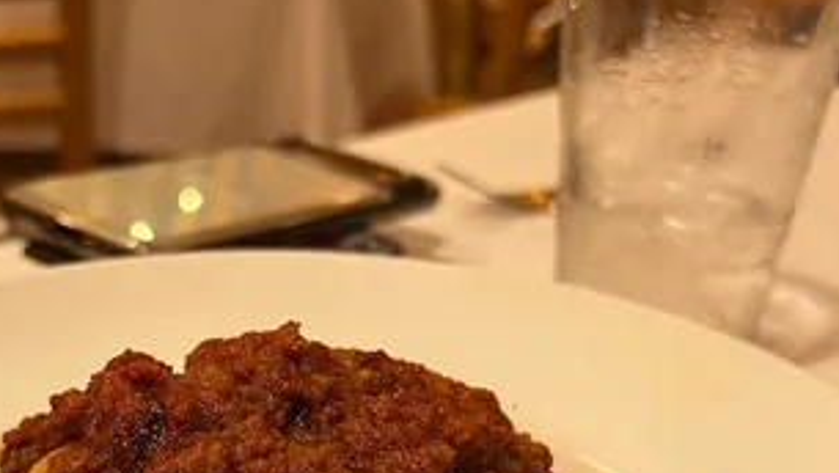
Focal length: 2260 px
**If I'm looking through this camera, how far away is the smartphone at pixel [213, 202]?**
709 mm

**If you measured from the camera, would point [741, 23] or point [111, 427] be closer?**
Point [111, 427]

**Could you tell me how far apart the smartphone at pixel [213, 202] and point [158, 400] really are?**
211 mm

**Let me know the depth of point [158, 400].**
510 mm

